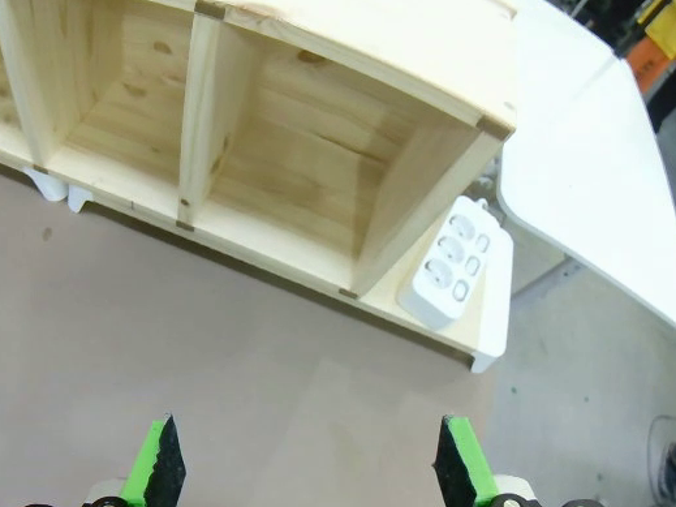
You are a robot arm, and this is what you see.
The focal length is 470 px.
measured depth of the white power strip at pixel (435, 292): 50 cm
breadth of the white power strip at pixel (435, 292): 7 cm
